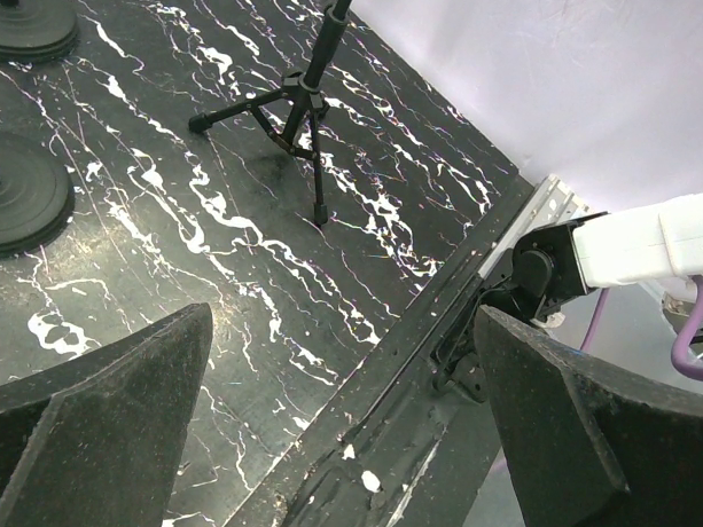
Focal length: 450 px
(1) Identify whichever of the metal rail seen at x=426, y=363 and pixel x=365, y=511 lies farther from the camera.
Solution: metal rail seen at x=426, y=363
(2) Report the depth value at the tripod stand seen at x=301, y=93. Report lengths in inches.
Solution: 16
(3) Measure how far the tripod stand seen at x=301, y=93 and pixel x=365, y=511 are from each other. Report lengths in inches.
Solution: 14
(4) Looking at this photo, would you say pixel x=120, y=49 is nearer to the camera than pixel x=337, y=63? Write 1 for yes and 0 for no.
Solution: 1
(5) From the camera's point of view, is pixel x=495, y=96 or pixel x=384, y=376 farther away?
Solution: pixel x=495, y=96
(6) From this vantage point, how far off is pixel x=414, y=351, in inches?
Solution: 18
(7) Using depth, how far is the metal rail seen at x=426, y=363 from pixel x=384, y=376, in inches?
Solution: 2
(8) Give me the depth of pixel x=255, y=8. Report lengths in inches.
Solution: 23
